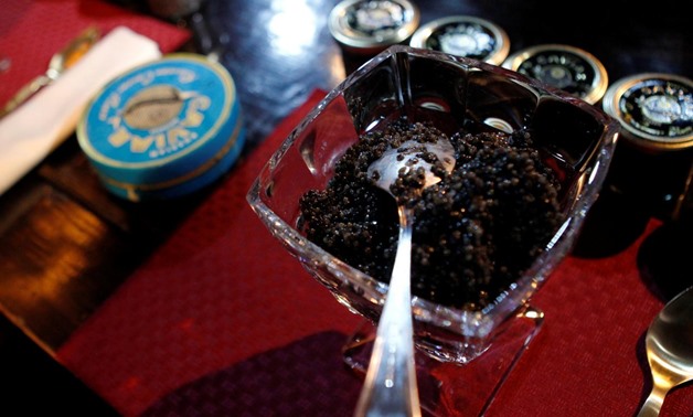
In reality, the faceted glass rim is 5.1 inches wide.
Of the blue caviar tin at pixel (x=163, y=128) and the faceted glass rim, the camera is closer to the faceted glass rim.
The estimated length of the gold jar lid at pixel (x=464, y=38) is 2.1 inches.
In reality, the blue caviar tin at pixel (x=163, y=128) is 3.6 inches wide.
